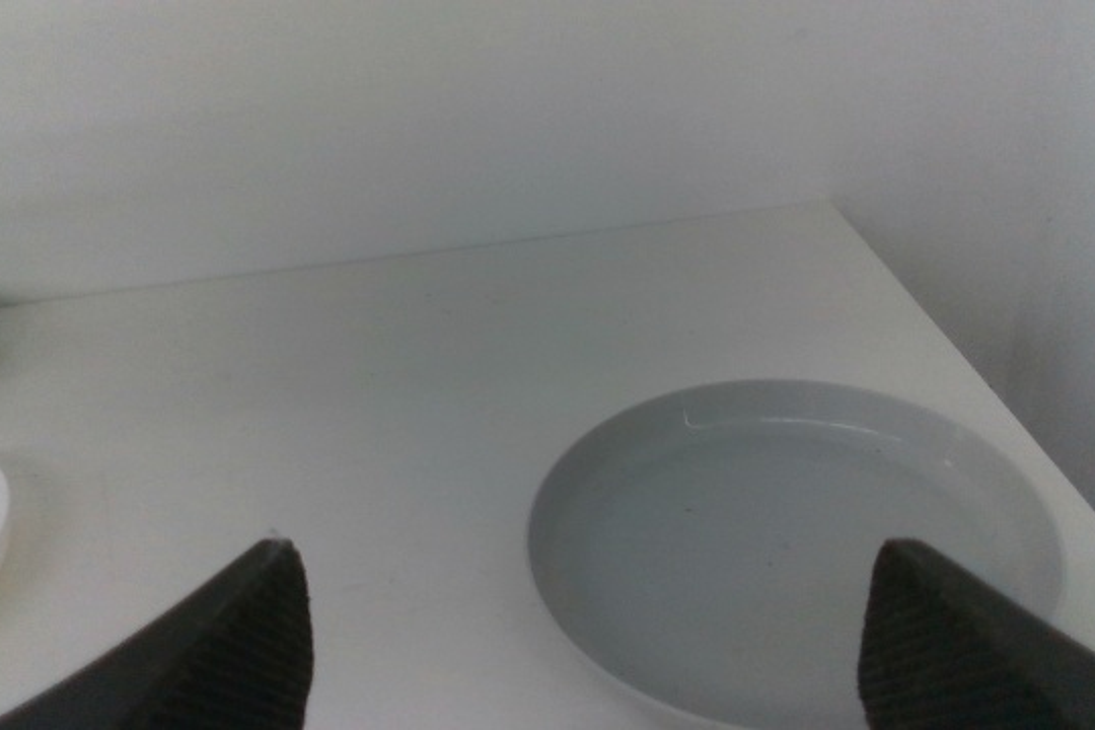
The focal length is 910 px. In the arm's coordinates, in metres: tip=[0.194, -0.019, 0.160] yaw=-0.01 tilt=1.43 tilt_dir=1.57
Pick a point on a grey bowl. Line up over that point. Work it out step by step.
Grey bowl: pixel (804, 530)
Where the gripper would land: below the image
Offset right in the image ≈ 0.082 m
Offset up in the image ≈ 0.200 m
Image right, in the arm's axes = (cos(yaw), sin(yaw)) = (cos(-0.01), sin(-0.01)) = (1.000, -0.010)
Image up, in the arm's axes = (-sin(yaw), cos(yaw)) = (0.010, 1.000)
Move = offset right · image right + offset up · image up = 0.082 · (1.000, -0.010) + 0.200 · (0.010, 1.000) = (0.084, 0.199) m
New position = tip + move = (0.194, -0.019) + (0.084, 0.199) = (0.278, 0.180) m
Length of the move = √(0.084² + 0.199²) = 0.216 m
Already lined up (within 0.02 m)? 0.216 ≥ 0.02, so no
